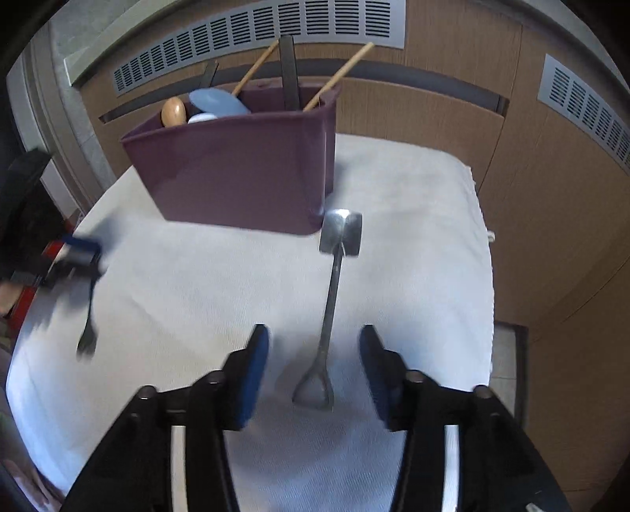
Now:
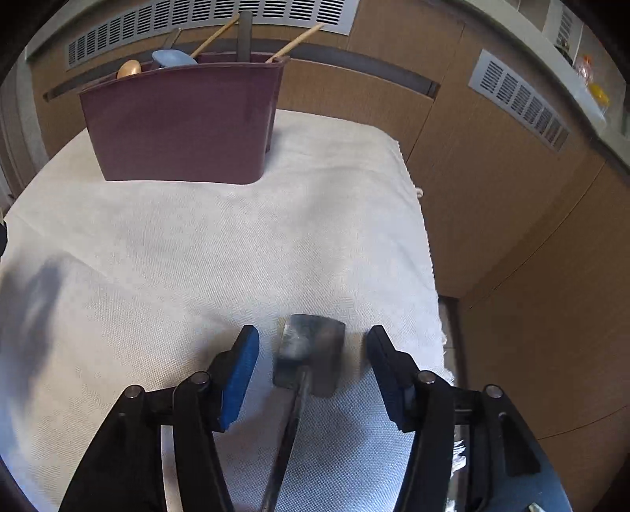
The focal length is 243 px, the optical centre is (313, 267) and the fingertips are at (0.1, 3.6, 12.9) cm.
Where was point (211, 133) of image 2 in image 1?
[262, 185]
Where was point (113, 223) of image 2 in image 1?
[172, 267]
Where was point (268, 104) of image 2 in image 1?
[319, 151]
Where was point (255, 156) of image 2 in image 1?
[311, 206]
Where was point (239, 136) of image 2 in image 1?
[292, 187]
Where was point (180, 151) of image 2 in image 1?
[234, 200]
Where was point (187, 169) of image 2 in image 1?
[244, 217]
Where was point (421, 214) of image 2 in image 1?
[490, 267]
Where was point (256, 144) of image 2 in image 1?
[309, 195]
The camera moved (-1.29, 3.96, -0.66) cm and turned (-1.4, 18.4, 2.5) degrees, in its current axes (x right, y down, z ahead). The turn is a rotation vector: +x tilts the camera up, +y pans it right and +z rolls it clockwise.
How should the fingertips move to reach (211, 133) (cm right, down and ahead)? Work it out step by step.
In image 1: (262, 185)
Lens distortion: too large to triangulate
Estimated depth ≈ 14.9 cm
Right of the camera ≈ -7.6 cm
Down from the camera ≈ -10.0 cm
Offset = (right, down, depth) - fingertips = (-7.6, -10.0, 14.9) - (0.1, 3.6, 12.9) = (-7.7, -13.6, 2.0) cm
Is that point where the fingertips would close? no
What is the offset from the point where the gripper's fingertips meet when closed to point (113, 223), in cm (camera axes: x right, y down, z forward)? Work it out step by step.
In image 1: (172, 267)
Lens distortion: too large to triangulate
Estimated depth ≈ 14.4 cm
Right of the camera ≈ -16.1 cm
Down from the camera ≈ -3.6 cm
Offset = (right, down, depth) - fingertips = (-16.1, -3.6, 14.4) - (0.1, 3.6, 12.9) = (-16.2, -7.2, 1.5) cm
Is that point where the fingertips would close? no
